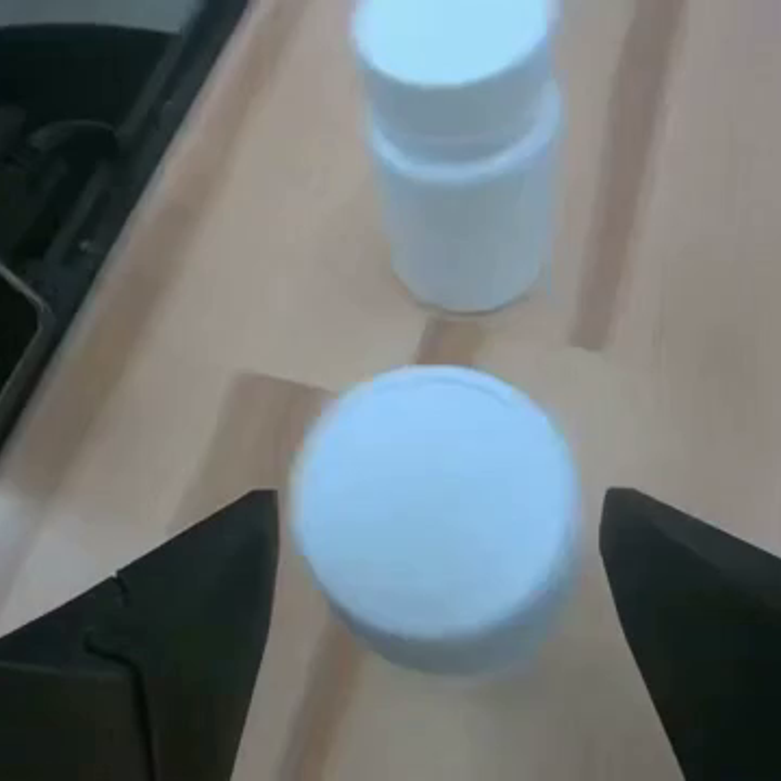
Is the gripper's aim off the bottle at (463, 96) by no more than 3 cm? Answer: no
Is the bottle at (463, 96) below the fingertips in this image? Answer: no
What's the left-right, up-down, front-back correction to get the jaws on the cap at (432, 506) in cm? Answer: left: 0; up: 1; back: 2
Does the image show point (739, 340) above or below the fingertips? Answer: above
